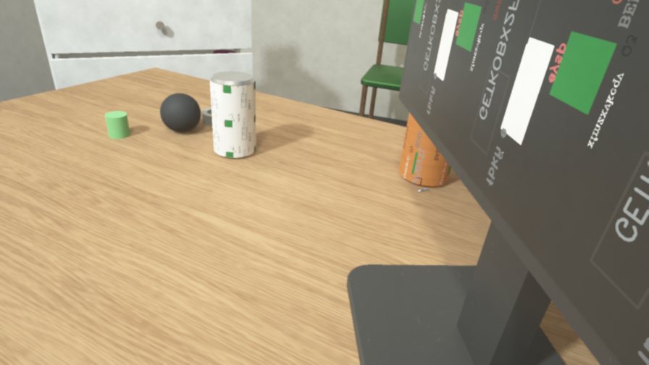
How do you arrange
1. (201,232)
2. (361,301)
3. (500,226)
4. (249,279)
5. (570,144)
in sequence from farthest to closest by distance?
(201,232), (249,279), (361,301), (500,226), (570,144)

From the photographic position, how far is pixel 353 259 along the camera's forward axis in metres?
0.443

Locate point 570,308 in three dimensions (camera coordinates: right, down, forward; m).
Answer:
(0.125, 0.064, 0.206)

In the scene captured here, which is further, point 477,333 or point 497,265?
point 477,333

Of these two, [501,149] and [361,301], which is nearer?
[501,149]

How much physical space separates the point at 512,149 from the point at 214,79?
1.454 feet

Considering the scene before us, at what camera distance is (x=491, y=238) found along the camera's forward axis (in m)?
0.304

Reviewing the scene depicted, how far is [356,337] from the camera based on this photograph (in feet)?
1.138

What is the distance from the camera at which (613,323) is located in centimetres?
17.9

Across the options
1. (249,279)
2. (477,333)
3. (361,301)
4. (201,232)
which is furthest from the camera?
(201,232)

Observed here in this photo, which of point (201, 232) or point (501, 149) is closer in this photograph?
point (501, 149)

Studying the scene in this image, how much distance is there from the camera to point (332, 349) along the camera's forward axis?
339 mm

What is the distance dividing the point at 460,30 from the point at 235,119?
0.354 m

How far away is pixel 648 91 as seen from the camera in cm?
16.5

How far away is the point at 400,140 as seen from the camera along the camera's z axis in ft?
2.467

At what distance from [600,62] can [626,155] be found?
0.156 feet

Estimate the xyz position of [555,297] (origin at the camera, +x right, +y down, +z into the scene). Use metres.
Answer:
(0.124, 0.061, 0.217)

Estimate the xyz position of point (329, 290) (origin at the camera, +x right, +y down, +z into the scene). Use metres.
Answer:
(0.005, 0.106, 0.399)

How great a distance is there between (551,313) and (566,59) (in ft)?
0.919

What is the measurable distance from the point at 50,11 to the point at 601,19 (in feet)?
4.210

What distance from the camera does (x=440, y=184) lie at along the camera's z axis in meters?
0.598

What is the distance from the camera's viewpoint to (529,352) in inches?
13.39

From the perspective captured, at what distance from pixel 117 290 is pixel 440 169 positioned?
1.411 ft
